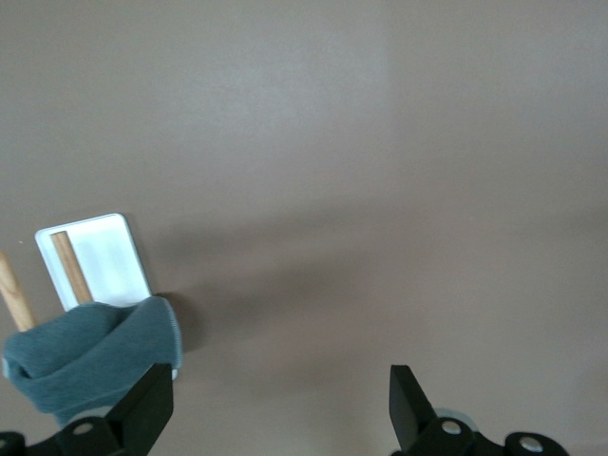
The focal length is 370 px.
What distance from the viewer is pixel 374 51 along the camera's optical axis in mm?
453

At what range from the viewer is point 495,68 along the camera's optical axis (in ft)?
1.558

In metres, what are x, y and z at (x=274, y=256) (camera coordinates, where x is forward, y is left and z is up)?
(0.494, 0.044, -0.032)

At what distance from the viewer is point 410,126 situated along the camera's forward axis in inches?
18.84

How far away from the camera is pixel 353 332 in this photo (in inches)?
20.99

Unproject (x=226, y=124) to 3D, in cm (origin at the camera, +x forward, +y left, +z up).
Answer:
(45.1, 9.9, 13.2)

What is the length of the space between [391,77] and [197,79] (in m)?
0.240

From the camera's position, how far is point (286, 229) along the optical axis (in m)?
0.489

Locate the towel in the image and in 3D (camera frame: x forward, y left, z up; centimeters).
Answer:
(85, 356), at (36.7, 22.2, -12.5)

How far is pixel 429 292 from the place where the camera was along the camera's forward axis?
0.533m

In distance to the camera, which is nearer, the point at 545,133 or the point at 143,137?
the point at 143,137

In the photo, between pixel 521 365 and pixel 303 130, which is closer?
pixel 303 130

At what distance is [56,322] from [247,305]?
22.0 cm

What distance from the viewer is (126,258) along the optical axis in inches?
18.47

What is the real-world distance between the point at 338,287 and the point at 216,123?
0.269 metres

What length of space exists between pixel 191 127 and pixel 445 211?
352 millimetres

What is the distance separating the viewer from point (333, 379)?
54.6 cm

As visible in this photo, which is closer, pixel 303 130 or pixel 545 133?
pixel 303 130
